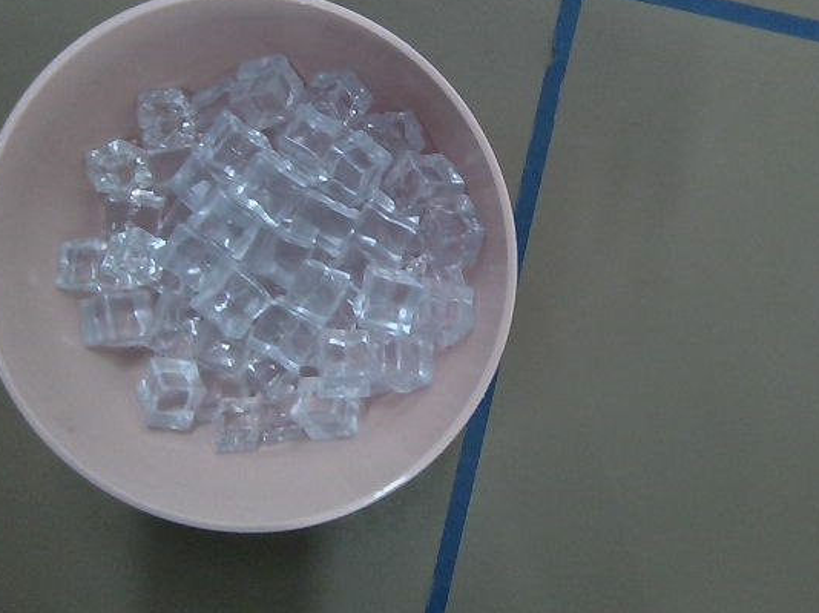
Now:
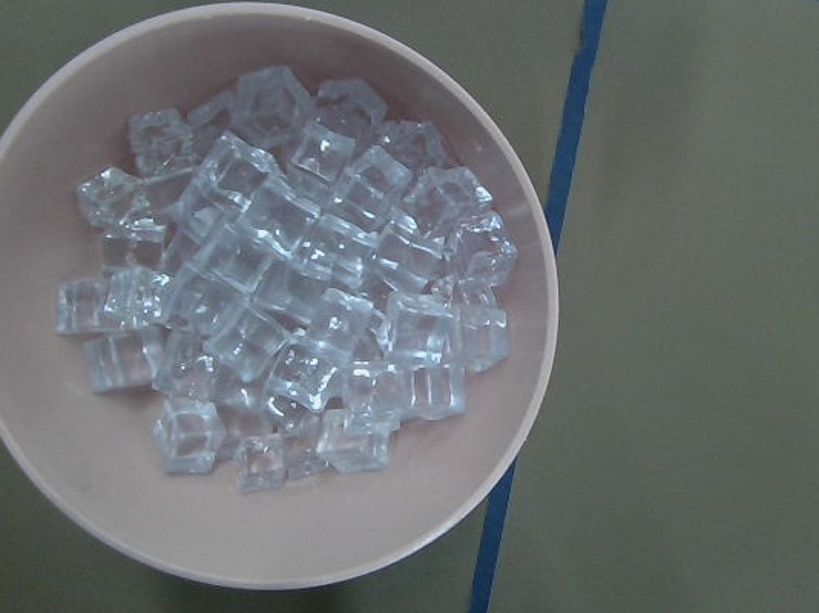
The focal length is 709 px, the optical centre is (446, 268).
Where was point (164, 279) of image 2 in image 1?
[159, 243]
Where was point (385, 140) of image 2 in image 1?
[369, 125]
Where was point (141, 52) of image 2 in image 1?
[155, 30]
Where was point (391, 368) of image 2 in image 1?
[365, 339]
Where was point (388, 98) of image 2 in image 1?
[374, 90]
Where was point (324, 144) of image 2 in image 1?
[313, 124]
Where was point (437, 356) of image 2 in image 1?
[408, 327]
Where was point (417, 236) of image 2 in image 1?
[395, 214]
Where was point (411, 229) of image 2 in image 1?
[390, 208]
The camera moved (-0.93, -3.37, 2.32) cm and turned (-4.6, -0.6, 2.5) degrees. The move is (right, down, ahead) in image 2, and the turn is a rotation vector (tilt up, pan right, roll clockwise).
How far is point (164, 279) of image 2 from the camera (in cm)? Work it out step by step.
In image 1: (159, 243)
Lens distortion: small
Corrected for the turn = (159, 243) rotated by (4.6, 0.6, -2.5) degrees = (164, 198)
Shift in y = 198 - 279 = -81 px
Pixels from centre = 198 - 268 = -70 px
Depth = (focal length * move down - pixels from centre * move ahead) / shift = (709 * (-3.37) - (-70) * 2.32) / (-81) = (-2389.33 - (-162.4)) / (-81) = -2226.93 / (-81) = 27.5 cm
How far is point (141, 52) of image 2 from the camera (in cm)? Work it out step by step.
In image 1: (155, 30)
Lens distortion: small
Corrected for the turn = (155, 30) rotated by (4.6, 0.6, -2.5) degrees = (143, -21)
Shift in y = -21 - 52 = -73 px
Pixels from centre = -21 - 268 = -289 px
Depth = (focal length * move down - pixels from centre * move ahead) / shift = (709 * (-3.37) - (-289) * 2.32) / (-73) = (-2389.33 - (-670.48)) / (-73) = -1718.85 / (-73) = 23.5 cm
